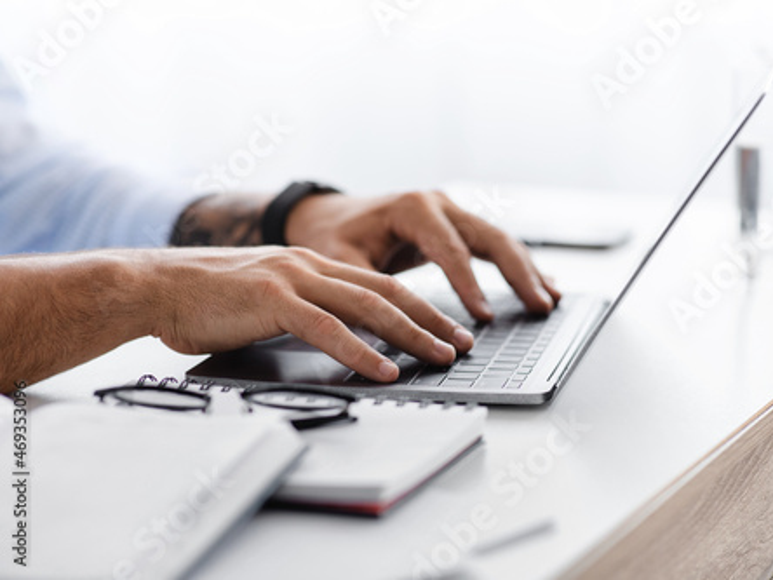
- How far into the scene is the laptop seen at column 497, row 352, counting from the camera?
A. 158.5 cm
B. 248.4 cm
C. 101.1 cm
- C.
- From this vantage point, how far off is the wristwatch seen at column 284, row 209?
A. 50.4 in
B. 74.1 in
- A.
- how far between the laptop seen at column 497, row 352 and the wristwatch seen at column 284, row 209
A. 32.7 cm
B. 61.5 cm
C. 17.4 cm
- A.
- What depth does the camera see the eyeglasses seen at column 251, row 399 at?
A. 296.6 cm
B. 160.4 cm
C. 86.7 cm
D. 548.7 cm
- C.
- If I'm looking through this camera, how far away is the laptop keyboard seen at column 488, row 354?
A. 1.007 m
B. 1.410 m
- A.
